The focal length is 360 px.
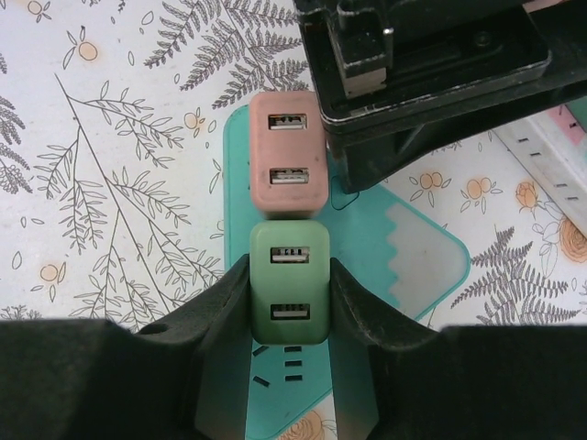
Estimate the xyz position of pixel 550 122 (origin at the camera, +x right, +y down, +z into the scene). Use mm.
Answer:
(153, -58, 214)

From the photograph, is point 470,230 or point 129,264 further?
point 470,230

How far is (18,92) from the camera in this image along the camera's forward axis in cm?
16.4

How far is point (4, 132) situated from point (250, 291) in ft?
0.458

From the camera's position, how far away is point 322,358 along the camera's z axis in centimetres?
15.7

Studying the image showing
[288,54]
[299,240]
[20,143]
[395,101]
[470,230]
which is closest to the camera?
[395,101]

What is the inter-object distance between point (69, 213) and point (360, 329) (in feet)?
0.508

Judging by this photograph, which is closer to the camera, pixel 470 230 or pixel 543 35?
pixel 543 35

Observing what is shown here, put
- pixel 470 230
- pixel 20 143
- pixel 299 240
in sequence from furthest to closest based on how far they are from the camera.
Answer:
pixel 470 230 > pixel 20 143 > pixel 299 240

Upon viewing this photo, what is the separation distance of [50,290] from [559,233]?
1.039 ft

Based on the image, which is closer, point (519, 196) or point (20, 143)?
point (20, 143)

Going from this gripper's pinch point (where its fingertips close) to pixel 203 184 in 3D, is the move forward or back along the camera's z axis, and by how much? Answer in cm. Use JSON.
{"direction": "forward", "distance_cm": 3.8}

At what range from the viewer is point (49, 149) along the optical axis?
168 millimetres

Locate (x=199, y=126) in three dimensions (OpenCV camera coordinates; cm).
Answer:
(-5.0, -4.8, 18.7)

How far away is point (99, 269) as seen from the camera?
173mm

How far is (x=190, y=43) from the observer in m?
0.185

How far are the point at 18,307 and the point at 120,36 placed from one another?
5.42 inches

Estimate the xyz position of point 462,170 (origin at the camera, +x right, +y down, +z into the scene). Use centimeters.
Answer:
(10.8, -3.1, 23.2)

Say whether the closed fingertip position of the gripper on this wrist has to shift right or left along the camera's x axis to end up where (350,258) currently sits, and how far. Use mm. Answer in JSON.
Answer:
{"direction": "right", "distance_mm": 28}

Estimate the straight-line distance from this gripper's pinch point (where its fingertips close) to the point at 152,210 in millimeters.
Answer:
80

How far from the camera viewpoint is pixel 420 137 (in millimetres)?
127

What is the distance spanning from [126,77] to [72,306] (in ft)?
0.375

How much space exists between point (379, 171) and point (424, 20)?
7.5 cm

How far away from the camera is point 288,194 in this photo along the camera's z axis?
12.0 centimetres

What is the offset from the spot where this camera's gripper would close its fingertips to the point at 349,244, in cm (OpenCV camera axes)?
(2.8, -0.7, 2.2)

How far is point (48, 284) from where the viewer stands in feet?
0.549

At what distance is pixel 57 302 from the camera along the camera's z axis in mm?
168
